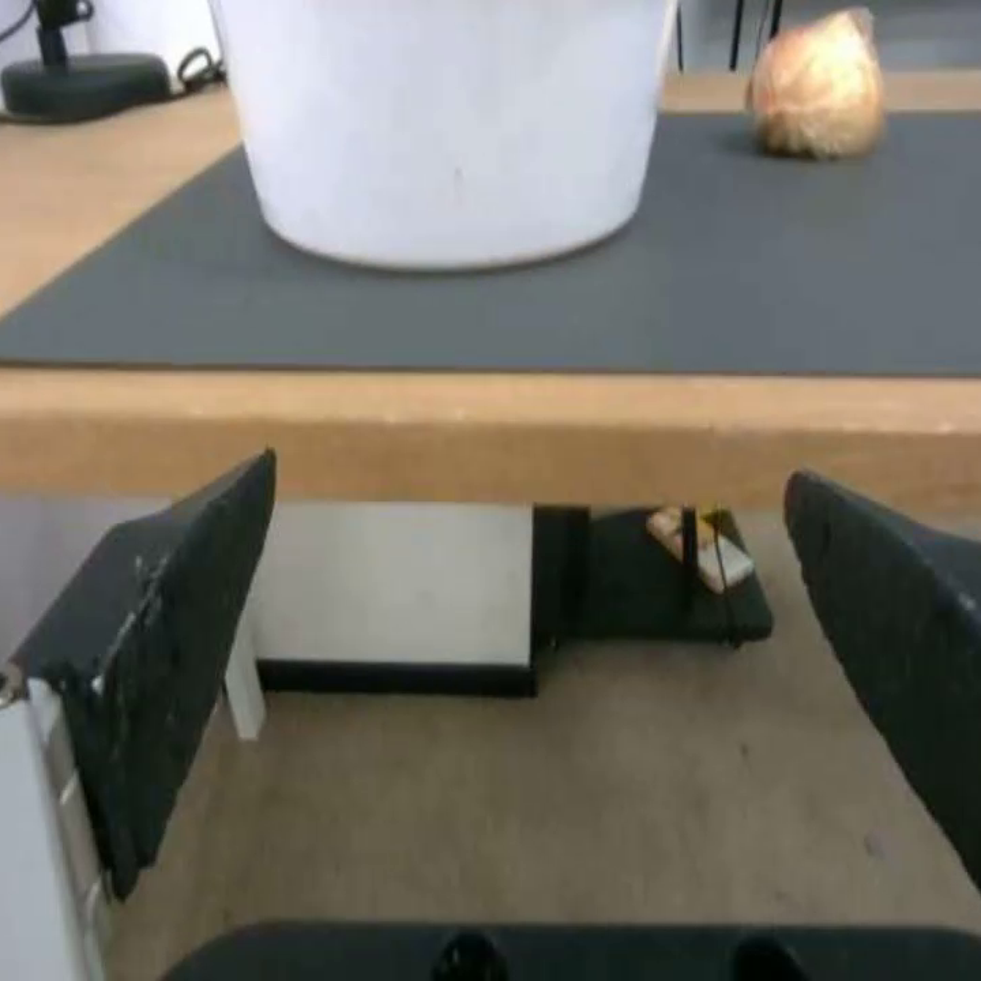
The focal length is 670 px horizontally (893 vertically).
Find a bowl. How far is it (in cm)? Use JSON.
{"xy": [443, 124], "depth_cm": 25.1}
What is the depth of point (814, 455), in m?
0.21
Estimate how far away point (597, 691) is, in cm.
117.5
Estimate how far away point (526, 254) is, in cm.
28.7
